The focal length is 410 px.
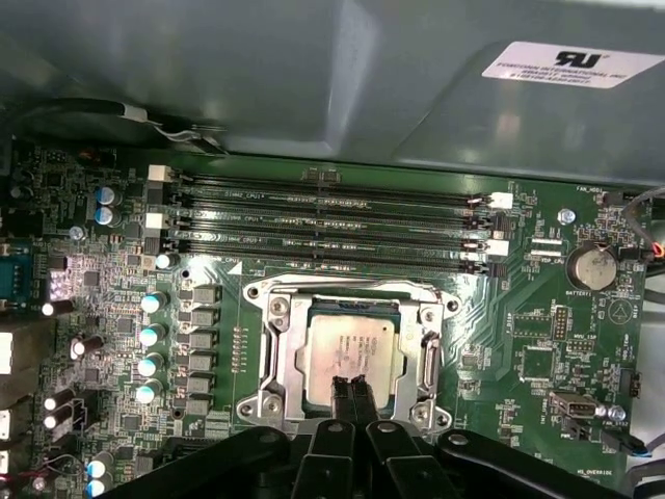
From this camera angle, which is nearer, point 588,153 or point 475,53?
point 475,53

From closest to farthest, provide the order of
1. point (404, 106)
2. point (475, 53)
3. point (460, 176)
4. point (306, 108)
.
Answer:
point (475, 53), point (404, 106), point (306, 108), point (460, 176)

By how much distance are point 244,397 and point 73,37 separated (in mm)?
157

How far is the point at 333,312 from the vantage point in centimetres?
19.1

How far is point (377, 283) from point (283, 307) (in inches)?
1.79

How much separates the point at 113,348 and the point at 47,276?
0.05 meters

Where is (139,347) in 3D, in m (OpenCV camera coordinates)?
(-0.090, 0.043, 0.194)

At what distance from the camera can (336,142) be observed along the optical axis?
17.1 centimetres

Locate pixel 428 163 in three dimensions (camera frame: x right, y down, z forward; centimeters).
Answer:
(4.5, -4.3, 18.8)

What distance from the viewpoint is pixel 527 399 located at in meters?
0.20

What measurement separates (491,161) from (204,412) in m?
0.17

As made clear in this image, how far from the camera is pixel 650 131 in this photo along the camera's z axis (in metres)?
0.12

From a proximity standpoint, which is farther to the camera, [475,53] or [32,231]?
[32,231]

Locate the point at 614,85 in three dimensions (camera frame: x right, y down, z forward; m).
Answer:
(0.064, -0.039, 0.092)

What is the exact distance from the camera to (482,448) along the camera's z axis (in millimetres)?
102

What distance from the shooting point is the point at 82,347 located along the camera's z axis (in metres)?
0.18

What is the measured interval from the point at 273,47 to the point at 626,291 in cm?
20.3

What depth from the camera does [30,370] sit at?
0.608 ft

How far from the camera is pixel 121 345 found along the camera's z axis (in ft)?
0.64

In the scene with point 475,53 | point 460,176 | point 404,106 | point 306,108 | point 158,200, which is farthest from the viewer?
point 460,176

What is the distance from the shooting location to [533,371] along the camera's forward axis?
7.97 inches

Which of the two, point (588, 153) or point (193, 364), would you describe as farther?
point (193, 364)

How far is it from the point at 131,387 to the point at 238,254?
3.23 inches
